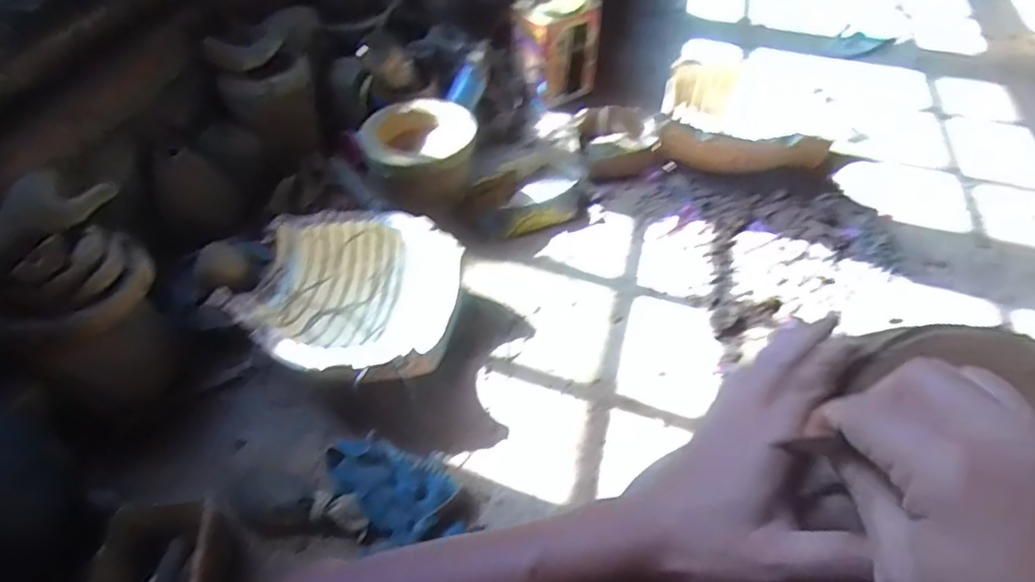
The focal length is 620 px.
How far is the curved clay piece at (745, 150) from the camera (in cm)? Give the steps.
Edges: (659, 138), (826, 157)
Physical span ≈ 35.6 cm
Span in pixels = √((826 − 659)² + (157 − 138)²) = 168 px
Distance = focal length × physical span / span in pixels = 620 × 35.6 / 168 = 131.4 cm
